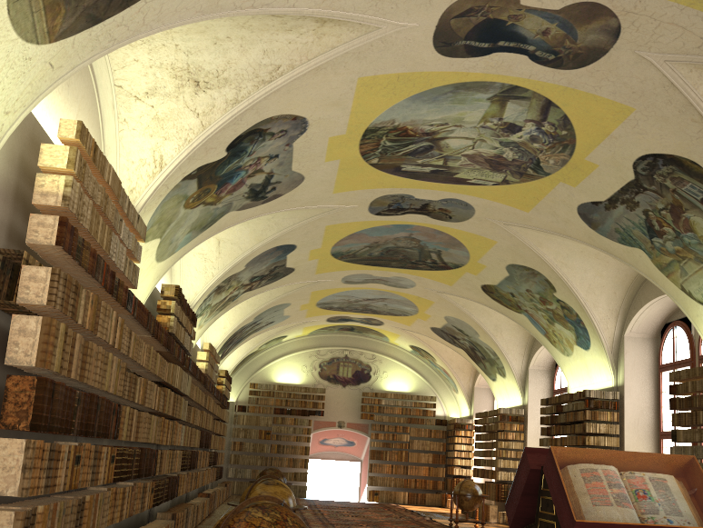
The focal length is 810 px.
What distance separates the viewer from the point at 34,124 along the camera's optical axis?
851cm

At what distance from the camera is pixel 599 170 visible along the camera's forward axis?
14.3 m

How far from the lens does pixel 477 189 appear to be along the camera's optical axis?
663 inches

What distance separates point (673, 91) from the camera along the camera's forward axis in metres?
11.4

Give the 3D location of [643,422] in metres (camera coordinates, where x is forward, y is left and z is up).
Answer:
(19.62, -7.22, -3.91)

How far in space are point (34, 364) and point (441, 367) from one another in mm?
29830

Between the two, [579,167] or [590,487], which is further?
[579,167]

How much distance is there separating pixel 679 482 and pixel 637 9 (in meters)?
6.17

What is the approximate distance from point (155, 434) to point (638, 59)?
391 inches

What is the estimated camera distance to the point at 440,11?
10306mm

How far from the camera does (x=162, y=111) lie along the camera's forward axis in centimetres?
1130

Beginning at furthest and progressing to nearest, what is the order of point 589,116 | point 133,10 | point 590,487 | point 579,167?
point 579,167 → point 589,116 → point 133,10 → point 590,487

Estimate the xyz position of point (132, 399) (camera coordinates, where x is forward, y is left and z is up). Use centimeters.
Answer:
(1162, 315, -195)

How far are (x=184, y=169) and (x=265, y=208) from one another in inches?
173

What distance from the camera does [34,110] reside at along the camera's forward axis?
8.46m

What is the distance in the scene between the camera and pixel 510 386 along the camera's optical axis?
1130 inches

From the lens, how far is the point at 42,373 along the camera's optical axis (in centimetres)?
793

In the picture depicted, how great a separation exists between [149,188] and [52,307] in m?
4.45

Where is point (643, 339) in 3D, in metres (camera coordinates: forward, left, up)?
(20.10, -7.38, -1.90)

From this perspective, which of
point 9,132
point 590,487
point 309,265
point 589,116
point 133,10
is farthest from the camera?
point 309,265

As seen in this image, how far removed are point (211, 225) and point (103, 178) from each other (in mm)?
6459

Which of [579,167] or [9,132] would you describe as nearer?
[9,132]

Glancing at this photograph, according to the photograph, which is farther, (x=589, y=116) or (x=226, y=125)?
(x=589, y=116)
